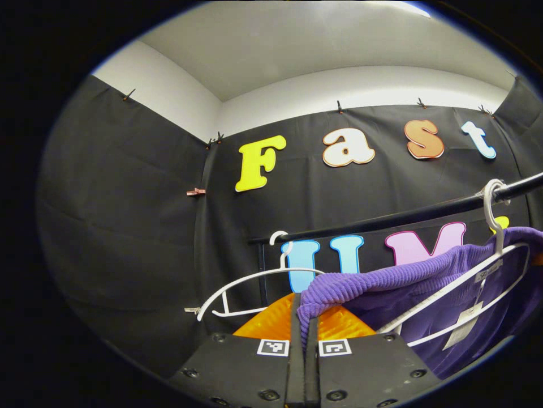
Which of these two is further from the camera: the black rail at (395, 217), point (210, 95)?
point (210, 95)

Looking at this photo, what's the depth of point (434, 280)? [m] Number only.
0.105

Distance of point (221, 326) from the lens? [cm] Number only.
71.9

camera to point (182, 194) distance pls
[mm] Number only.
918

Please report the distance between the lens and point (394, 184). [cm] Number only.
58.3

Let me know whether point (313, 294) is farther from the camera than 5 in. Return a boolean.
False

